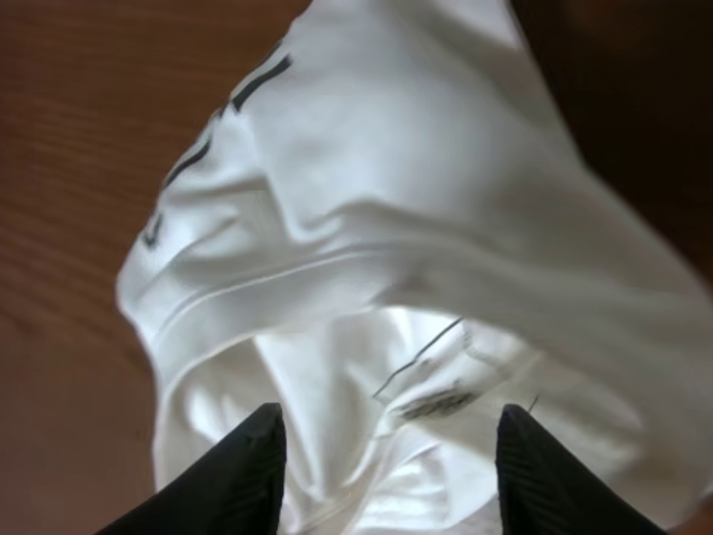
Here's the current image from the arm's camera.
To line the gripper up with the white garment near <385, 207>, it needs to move 0.2 centimeters to the left.
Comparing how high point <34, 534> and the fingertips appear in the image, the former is lower.
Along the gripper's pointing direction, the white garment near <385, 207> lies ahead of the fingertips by 6.5 centimeters.
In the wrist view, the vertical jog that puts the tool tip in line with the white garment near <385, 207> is 2.8 centimeters up.
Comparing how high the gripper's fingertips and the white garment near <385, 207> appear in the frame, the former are lower.
